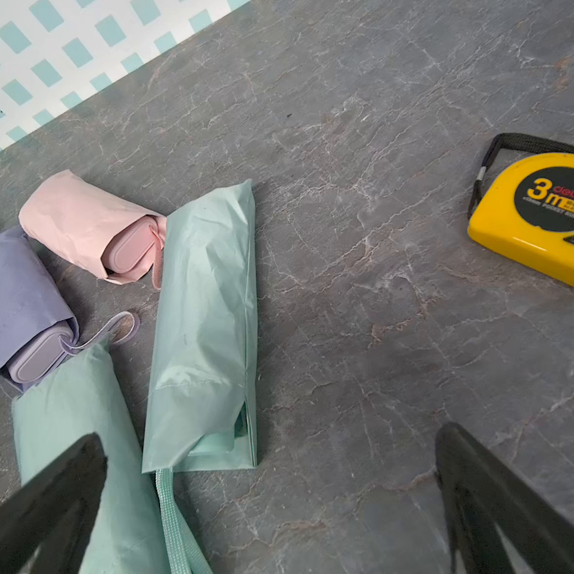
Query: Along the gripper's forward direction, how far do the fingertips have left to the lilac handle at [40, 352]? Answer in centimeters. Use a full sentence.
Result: Counting only the direction the gripper points, the lilac handle at [40, 352] is ahead of the jaw tips by 14.7 centimeters.
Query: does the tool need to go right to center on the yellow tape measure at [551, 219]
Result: Yes
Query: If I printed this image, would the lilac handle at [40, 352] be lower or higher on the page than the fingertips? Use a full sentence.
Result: In the image, the lilac handle at [40, 352] appears higher than the fingertips.
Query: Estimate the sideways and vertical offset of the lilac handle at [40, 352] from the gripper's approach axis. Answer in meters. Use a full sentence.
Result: In the end effector's frame, pointing the fingers straight at the lilac handle at [40, 352] calls for a shift of 0.184 meters left and 0.084 meters down.
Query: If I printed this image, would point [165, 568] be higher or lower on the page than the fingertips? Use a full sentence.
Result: Point [165, 568] is lower in the image.
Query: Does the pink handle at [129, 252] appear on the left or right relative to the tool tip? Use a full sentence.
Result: Relative to the gripper, the pink handle at [129, 252] is on the left.
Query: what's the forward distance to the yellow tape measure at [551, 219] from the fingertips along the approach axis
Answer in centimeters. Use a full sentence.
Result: Only counting the approach direction, the yellow tape measure at [551, 219] is forward of the fingertip plane by 9.2 centimeters.
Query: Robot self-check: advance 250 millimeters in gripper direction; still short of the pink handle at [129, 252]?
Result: No
